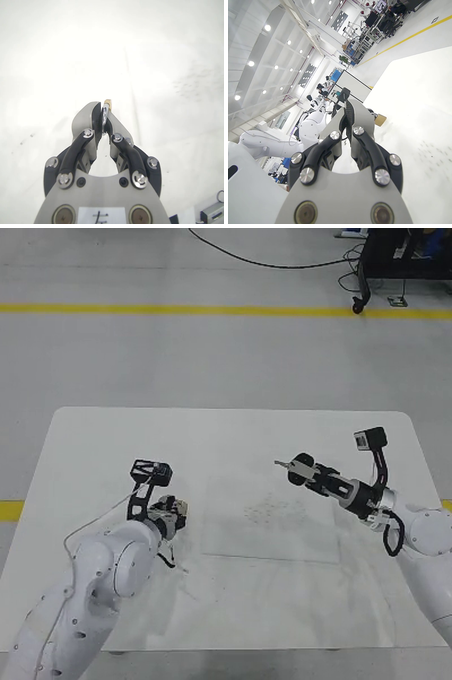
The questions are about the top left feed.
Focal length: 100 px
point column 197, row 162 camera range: 0.226 m
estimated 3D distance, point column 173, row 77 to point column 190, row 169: 0.205 m
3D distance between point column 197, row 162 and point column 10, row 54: 0.450 m
